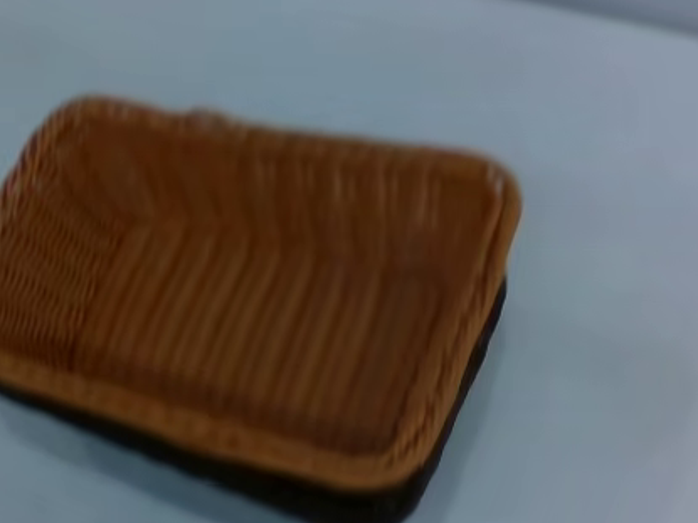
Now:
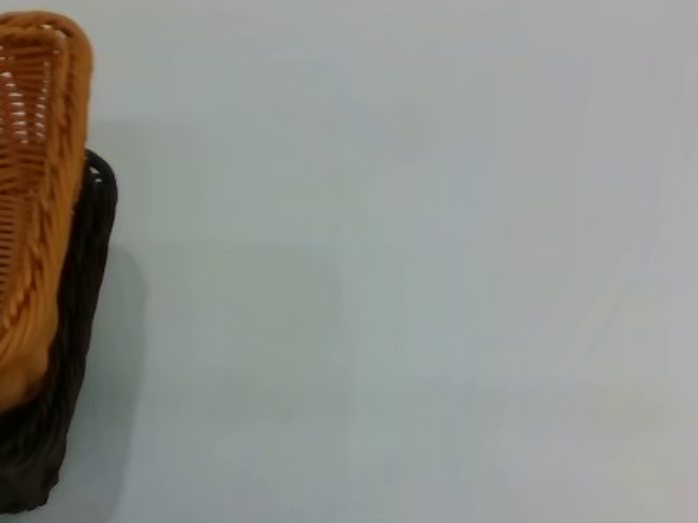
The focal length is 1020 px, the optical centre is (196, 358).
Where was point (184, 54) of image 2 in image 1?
[607, 130]
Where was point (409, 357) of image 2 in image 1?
out of view
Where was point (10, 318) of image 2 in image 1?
[398, 453]
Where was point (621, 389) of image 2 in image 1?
out of view
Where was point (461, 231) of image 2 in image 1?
out of view
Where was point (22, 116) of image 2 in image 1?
[443, 217]
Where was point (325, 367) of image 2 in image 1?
[654, 495]
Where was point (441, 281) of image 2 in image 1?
out of view
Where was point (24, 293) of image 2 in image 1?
[414, 434]
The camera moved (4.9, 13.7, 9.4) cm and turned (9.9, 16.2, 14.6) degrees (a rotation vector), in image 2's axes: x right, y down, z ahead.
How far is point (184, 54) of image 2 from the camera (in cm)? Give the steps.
Match in image 1: (607, 130)
Lens distortion: small
Without the rotation = (607, 130) rotated by (-9.9, -16.2, -14.6) degrees = (252, 265)
Parallax in y = 265 - 54 = 211 px
Pixels from centre = 265 - 358 = -93 px
Depth = (focal length · move down - pixels from centre · move ahead) / parallax = (1020 · 13.7 - (-93) · 9.4) / 211 = (13974 - (-874.2)) / 211 = 14848.2 / 211 = 70.4 cm
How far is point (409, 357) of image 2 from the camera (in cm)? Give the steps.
Match in image 1: out of view, so can't triangulate
Depth by eye ≈ 55.6 cm
